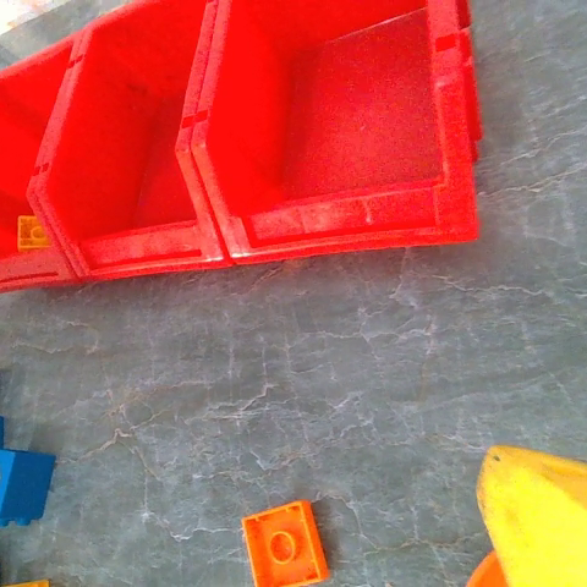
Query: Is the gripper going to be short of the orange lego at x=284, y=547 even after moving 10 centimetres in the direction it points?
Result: no
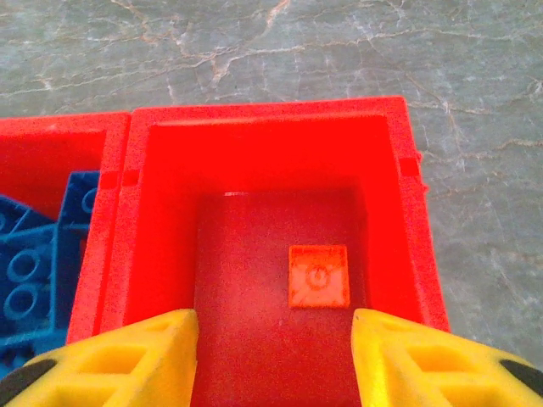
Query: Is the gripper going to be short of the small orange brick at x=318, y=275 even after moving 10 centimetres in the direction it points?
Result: no
